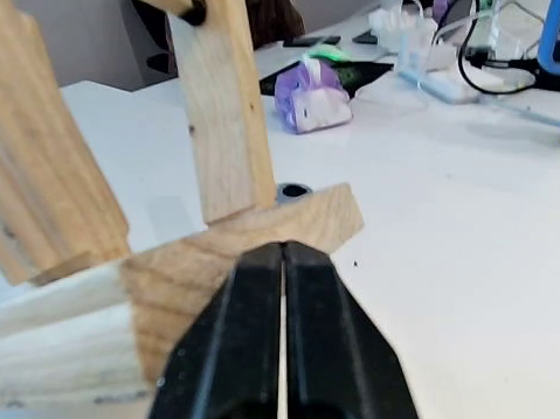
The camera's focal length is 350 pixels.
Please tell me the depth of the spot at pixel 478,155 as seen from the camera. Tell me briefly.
Relative to the camera, the spot at pixel 478,155 sits at a depth of 440 mm.
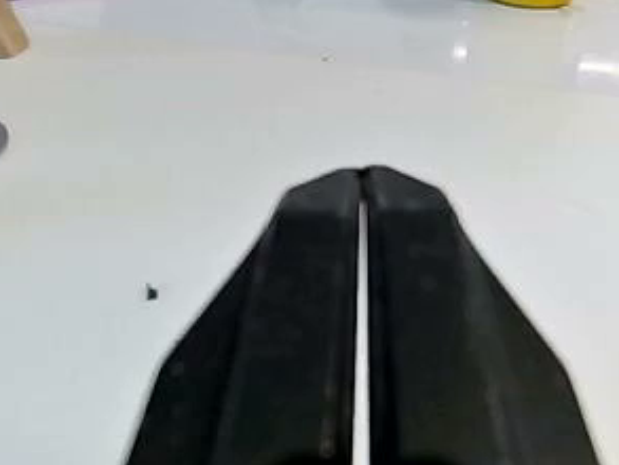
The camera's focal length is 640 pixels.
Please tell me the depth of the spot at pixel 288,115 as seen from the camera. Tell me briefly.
Relative to the camera, the spot at pixel 288,115 sits at a depth of 292 mm.
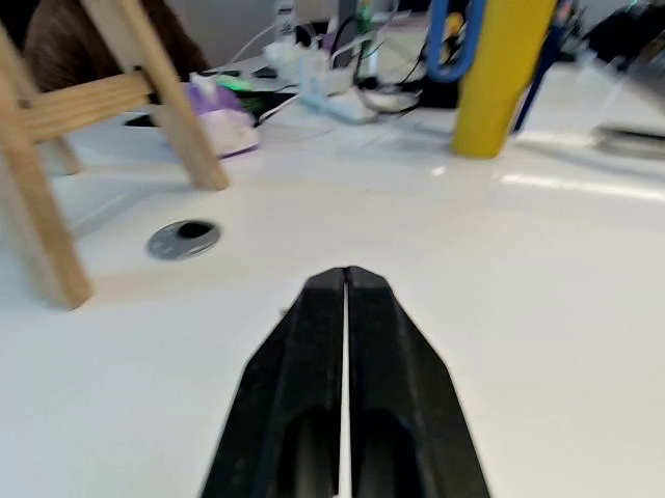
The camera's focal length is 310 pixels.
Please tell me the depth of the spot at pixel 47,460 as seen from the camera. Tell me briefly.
Relative to the camera, the spot at pixel 47,460 sits at a depth of 139 mm.
